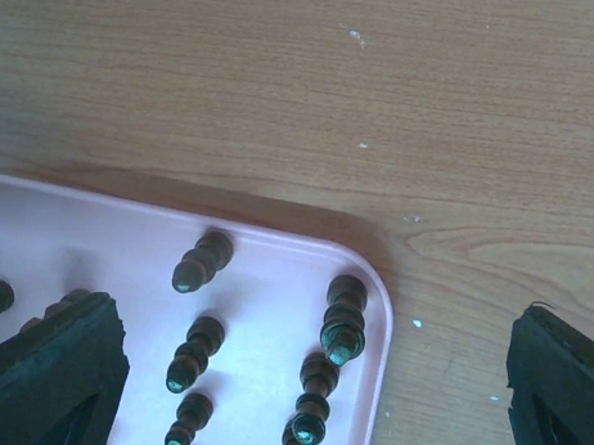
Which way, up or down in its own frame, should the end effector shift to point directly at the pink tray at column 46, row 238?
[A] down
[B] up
A
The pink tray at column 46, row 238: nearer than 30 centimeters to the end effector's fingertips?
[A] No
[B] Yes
B
